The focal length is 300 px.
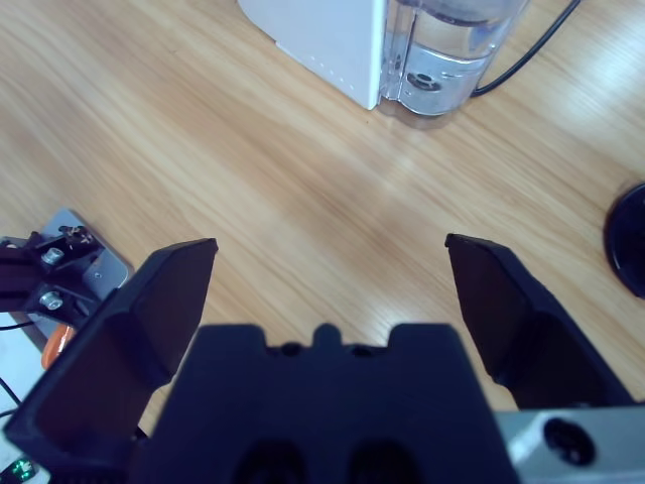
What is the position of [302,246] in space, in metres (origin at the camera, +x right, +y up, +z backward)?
(-0.026, 0.009, -0.286)

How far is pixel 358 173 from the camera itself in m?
0.29

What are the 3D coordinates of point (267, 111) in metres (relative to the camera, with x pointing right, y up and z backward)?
(-0.063, 0.146, -0.302)

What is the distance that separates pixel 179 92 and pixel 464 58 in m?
0.28

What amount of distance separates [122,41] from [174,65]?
0.08 m

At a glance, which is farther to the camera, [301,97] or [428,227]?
[301,97]

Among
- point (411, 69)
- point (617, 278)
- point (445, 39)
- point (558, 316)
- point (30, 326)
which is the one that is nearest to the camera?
point (558, 316)

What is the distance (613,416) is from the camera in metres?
0.05

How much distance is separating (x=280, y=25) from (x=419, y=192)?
0.20m

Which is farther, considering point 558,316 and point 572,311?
point 572,311

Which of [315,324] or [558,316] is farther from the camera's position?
[315,324]

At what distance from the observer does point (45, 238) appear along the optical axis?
1.009ft

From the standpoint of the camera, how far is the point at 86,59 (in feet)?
1.09

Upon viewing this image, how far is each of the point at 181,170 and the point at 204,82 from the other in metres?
0.10

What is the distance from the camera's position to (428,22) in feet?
0.57

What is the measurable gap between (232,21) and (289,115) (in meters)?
0.13

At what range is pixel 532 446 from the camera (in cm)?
4.3

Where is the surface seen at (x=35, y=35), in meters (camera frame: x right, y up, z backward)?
(-0.363, 0.271, -0.344)

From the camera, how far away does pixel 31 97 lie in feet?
1.10

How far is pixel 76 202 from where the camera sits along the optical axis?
315 mm

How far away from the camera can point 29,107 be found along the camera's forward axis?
334mm

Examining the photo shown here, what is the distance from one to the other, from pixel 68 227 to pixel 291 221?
20.7 cm

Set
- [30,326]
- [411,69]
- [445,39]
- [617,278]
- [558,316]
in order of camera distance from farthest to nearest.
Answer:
[30,326] → [617,278] → [411,69] → [445,39] → [558,316]
